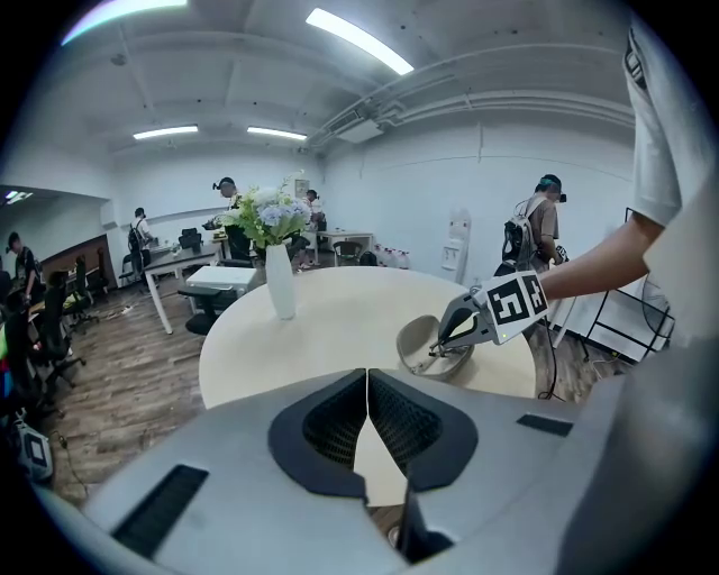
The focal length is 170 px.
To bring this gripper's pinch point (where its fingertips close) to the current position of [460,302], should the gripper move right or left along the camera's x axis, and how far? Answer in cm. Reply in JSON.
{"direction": "right", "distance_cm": 16.8}

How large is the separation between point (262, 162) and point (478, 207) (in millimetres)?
4608

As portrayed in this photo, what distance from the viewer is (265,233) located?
347 mm

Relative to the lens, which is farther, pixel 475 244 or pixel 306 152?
pixel 306 152

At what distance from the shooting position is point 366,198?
134.77 inches

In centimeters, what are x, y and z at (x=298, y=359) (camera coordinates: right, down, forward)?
(-13.2, 15.1, 32.4)

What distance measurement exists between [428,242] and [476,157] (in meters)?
1.499

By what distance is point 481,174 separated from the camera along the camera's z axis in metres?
1.816

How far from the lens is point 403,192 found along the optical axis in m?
2.778

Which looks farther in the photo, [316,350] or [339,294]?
[339,294]

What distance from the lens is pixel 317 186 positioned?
440.0 centimetres

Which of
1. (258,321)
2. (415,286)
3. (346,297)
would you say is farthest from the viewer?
(415,286)

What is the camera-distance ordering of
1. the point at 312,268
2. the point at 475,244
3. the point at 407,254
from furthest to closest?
1. the point at 312,268
2. the point at 407,254
3. the point at 475,244

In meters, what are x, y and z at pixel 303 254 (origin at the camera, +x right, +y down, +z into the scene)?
(-1.233, -0.703, 3.461)

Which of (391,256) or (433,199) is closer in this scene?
(433,199)

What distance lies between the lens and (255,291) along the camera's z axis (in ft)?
2.062

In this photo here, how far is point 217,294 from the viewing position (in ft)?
2.267

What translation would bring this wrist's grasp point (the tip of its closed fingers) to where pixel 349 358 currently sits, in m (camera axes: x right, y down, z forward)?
(-0.033, 0.095, 0.226)

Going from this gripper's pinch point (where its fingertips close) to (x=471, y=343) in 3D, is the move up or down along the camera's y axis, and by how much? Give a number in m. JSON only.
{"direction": "down", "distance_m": 0.044}

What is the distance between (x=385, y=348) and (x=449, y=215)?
247.4 cm

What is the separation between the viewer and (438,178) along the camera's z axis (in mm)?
2266

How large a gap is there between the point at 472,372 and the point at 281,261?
1.667ft

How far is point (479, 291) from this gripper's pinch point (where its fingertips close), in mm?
215

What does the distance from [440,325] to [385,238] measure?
320.4cm

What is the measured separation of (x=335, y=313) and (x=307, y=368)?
21.4 centimetres

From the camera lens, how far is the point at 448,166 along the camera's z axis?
2.100 meters

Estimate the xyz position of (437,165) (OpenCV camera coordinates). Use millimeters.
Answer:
(1197, -1933, 2218)
